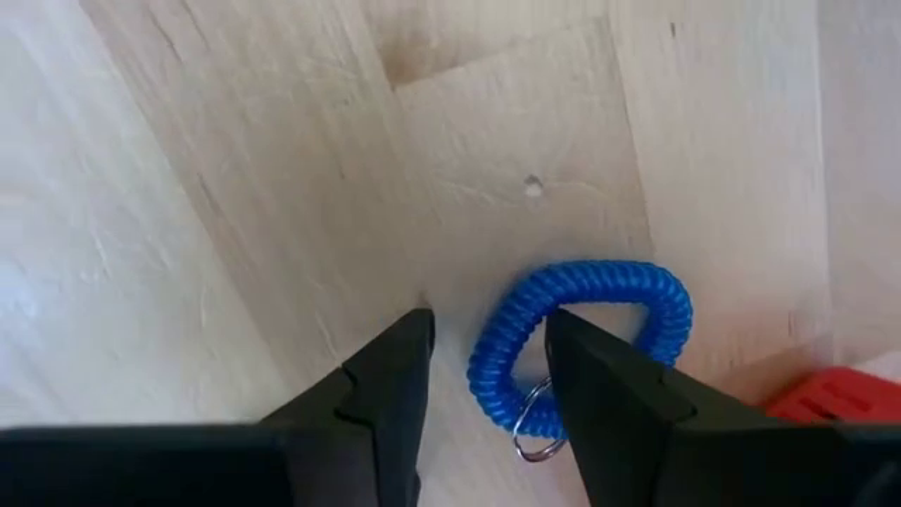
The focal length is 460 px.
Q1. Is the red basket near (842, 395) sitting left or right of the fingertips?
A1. right

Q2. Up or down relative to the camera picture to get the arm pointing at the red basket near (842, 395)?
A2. down

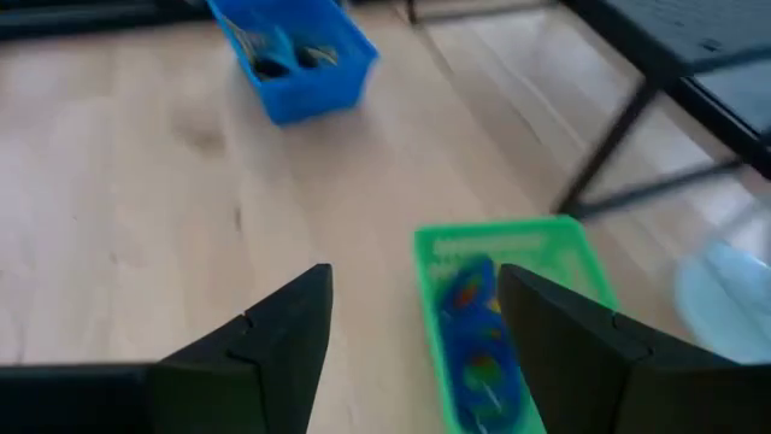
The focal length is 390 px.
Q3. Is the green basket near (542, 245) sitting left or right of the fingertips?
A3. right

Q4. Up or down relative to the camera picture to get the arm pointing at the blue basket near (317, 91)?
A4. up

